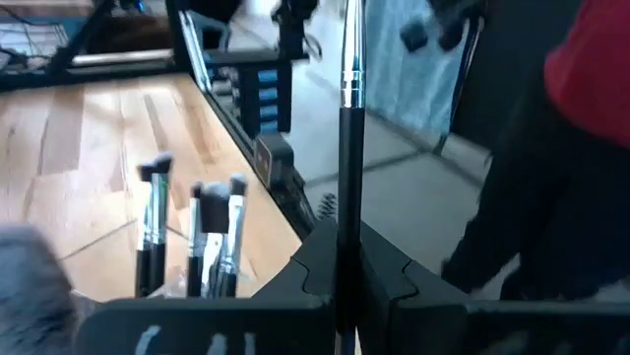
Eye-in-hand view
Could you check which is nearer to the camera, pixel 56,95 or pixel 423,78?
pixel 56,95
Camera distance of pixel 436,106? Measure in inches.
84.7 inches
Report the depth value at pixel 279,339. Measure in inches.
1.4 inches
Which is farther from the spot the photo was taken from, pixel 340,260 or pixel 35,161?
pixel 35,161
